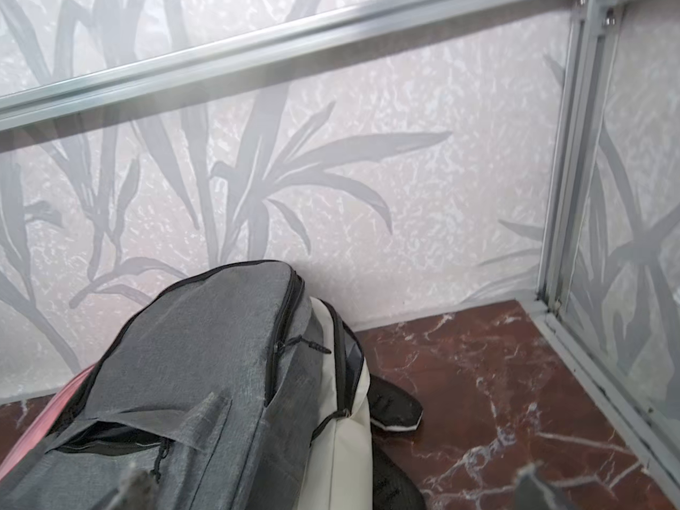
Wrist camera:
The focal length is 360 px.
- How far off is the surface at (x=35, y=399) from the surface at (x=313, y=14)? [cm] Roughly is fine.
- 70 centimeters
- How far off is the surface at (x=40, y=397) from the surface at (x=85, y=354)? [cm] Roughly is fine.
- 10 centimeters
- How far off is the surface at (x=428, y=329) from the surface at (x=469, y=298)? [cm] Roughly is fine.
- 10 centimeters
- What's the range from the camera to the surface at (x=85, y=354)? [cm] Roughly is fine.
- 60 centimeters
